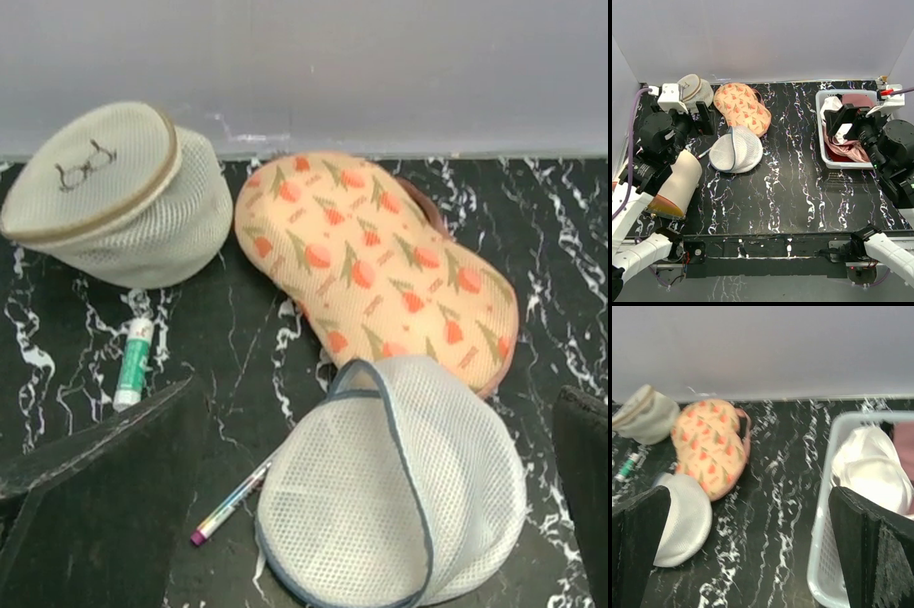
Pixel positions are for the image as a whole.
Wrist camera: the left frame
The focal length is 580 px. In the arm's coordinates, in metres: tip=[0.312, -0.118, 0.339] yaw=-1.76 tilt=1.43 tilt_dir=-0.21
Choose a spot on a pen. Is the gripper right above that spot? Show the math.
Pen: at (229, 502)
Spot straight below the gripper: (302, 582)
Error right in the picture ≈ -0.061 m
Error up in the picture ≈ 0.057 m
Picture right, in the arm's axes = (cos(yaw), sin(yaw)) = (cos(-1.76), sin(-1.76)) = (-0.188, -0.982)
Picture up, in the arm's axes = (-sin(yaw), cos(yaw)) = (0.982, -0.188)
Move = error right * picture right + error up * picture up = -0.061 * (-0.188, -0.982) + 0.057 * (0.982, -0.188) = (0.067, 0.049) m
Goal = tip + move = (0.312, -0.118) + (0.067, 0.049) = (0.379, -0.069) m
Distance to move = sqrt(0.067^2 + 0.049^2) = 0.083 m
Lined up (within 0.02 m)? 0.083 >= 0.02, so no
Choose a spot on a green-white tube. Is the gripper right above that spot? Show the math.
Green-white tube: at (134, 362)
Spot straight below the gripper: (302, 582)
Error right in the picture ≈ -0.151 m
Error up in the picture ≈ 0.162 m
Picture right, in the arm's axes = (cos(yaw), sin(yaw)) = (cos(-1.76), sin(-1.76)) = (-0.188, -0.982)
Picture up, in the arm's axes = (-sin(yaw), cos(yaw)) = (0.982, -0.188)
Move = error right * picture right + error up * picture up = -0.151 * (-0.188, -0.982) + 0.162 * (0.982, -0.188) = (0.187, 0.118) m
Goal = tip + move = (0.312, -0.118) + (0.187, 0.118) = (0.499, 0.000) m
Distance to move = sqrt(0.187^2 + 0.118^2) = 0.221 m
Lined up (within 0.02 m)? 0.221 >= 0.02, so no
